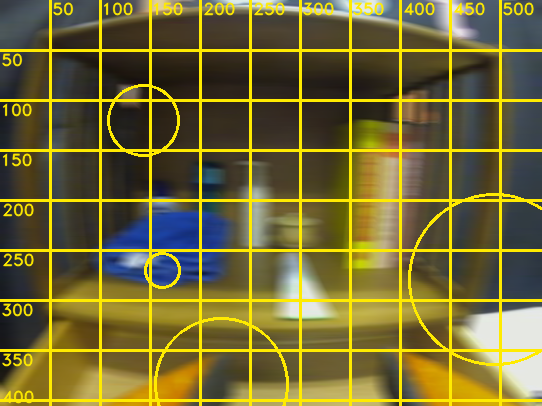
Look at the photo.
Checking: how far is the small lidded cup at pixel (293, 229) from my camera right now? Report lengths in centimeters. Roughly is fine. around 64 cm
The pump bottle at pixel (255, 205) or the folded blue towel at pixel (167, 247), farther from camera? the pump bottle
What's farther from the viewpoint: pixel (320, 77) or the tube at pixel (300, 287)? pixel (320, 77)
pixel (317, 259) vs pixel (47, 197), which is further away pixel (47, 197)
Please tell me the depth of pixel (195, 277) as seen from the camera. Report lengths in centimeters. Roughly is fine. around 48 cm
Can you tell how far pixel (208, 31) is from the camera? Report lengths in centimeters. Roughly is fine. around 35 cm
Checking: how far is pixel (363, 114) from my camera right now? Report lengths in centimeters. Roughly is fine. around 69 cm
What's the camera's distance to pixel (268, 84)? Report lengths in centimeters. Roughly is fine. around 67 cm
